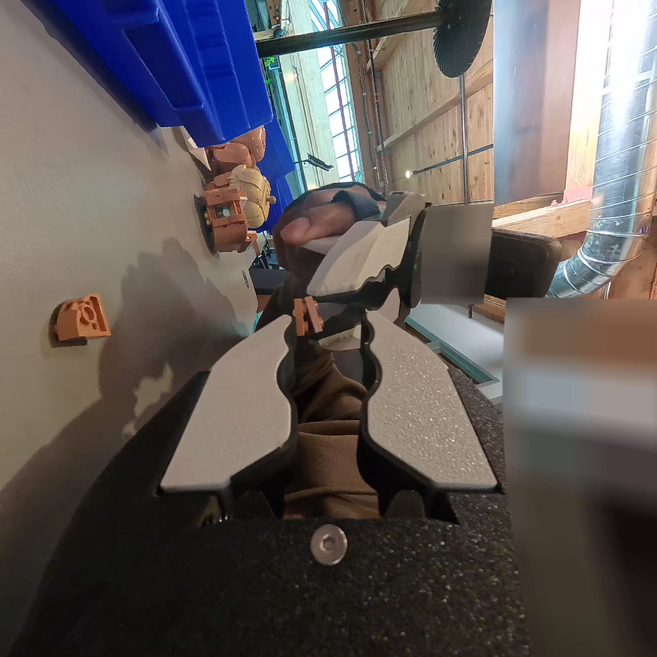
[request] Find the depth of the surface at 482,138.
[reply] Roughly 140 inches.
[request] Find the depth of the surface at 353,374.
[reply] Roughly 36 inches.
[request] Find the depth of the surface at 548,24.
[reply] Roughly 71 inches.
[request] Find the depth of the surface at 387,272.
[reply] Roughly 9 inches.
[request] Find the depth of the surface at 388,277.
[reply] Roughly 9 inches.
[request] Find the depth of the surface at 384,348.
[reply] Roughly 4 inches.
